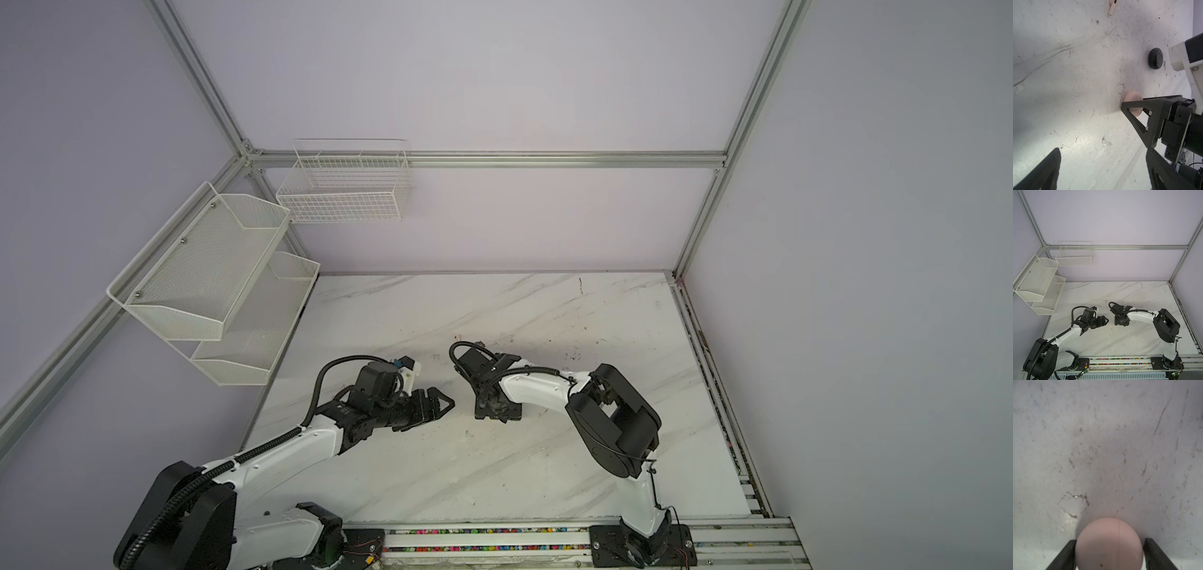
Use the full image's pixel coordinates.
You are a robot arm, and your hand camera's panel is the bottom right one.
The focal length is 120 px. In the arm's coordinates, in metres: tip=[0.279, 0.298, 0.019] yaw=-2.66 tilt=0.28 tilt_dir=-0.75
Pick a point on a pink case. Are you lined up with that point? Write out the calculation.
Pink case: at (1109, 550)
Spot straight below the gripper: (1110, 545)
Gap right in the picture ~ 0.001 m
Gap up in the picture ~ 0.011 m, after correcting for the viewing angle (in raw pixels, the point is below the landing spot)
Picture right, in the arm's axes = (cos(yaw), sin(yaw)) = (cos(-2.66), sin(-2.66)) = (-0.886, -0.463)
Picture up, in the arm's axes = (-sin(yaw), cos(yaw)) = (0.463, -0.886)
Move = gap right * picture right + gap up * picture up = 0.001 * (-0.886, -0.463) + 0.011 * (0.463, -0.886) = (0.004, -0.010) m
New position = tip + move = (0.279, 0.298) + (0.004, -0.010) = (0.283, 0.288) m
Length of the move = sqrt(0.004**2 + (-0.010)**2) = 0.011 m
Lined up (within 0.02 m)? 0.011 < 0.02, so yes
